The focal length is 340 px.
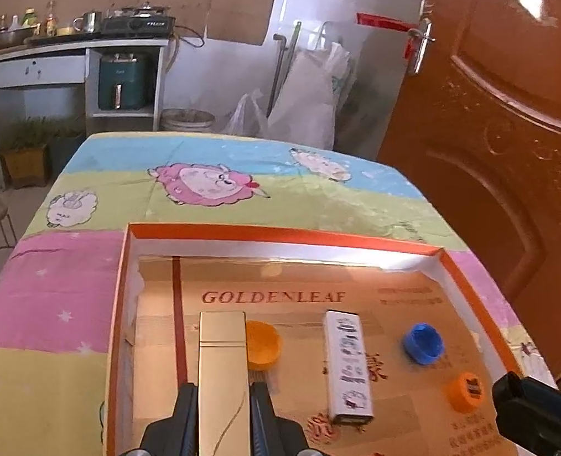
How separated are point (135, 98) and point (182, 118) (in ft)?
1.06

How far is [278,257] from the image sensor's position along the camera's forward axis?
0.920 feet

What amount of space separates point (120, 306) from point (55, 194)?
0.21m

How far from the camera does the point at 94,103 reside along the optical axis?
1363mm

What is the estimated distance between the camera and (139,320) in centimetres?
19.7

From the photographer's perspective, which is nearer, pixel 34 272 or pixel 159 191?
pixel 34 272

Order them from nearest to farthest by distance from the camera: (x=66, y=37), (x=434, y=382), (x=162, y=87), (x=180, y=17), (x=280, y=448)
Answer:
(x=280, y=448)
(x=434, y=382)
(x=66, y=37)
(x=162, y=87)
(x=180, y=17)

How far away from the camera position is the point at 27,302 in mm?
182

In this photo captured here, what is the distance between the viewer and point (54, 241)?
240 millimetres

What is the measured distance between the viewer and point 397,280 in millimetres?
304

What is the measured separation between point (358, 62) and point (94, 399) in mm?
1809

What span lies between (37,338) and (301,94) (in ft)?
4.57

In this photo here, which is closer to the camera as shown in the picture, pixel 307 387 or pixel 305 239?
pixel 307 387

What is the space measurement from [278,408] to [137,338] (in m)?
0.10

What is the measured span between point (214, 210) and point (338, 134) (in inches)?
54.85

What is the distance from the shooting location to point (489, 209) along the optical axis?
65.9 cm

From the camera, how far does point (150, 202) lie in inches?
12.64

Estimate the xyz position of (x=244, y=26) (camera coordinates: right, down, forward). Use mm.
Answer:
(-149, -1178, 1705)

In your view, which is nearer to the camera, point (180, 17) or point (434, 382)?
point (434, 382)

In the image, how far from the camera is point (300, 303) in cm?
24.6

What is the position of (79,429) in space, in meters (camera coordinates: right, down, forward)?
(-0.101, 0.099, 0.128)

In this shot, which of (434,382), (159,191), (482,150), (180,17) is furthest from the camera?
(180,17)

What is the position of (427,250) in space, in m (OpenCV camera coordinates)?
(0.149, 0.016, 0.321)
